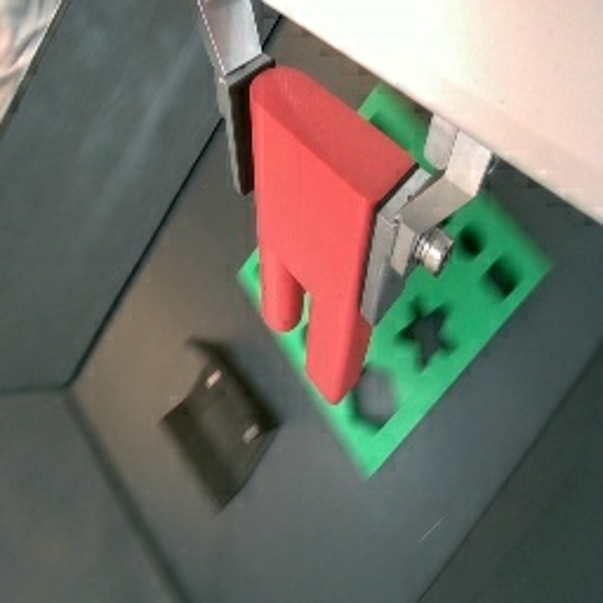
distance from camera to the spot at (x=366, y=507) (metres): 0.421
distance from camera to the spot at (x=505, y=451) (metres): 0.382
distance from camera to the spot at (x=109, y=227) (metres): 0.527
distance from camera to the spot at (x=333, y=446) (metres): 0.439
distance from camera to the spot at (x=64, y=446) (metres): 0.535
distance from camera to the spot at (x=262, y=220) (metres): 0.160
